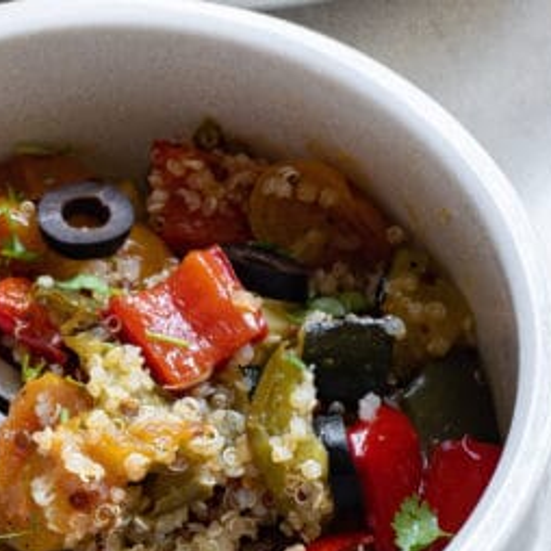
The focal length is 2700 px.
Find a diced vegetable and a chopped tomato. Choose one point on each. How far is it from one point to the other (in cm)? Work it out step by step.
Diced vegetable: at (289, 441), depth ≈ 41.2 cm
Chopped tomato: at (40, 467), depth ≈ 41.0 cm
Difference across the image ≈ 3.8 cm
Depth difference = 41.2 − 41.0 = 0.2 cm
Total distance = √(difference across the image² + depth difference²) = √(3.8² + 0.2²) = 3.8 cm
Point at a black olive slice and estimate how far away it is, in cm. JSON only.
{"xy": [339, 465], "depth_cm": 41.3}
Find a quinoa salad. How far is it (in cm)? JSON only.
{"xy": [148, 428], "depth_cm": 41.0}
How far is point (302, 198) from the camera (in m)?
0.444
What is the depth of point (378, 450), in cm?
41.6
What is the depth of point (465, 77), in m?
0.518
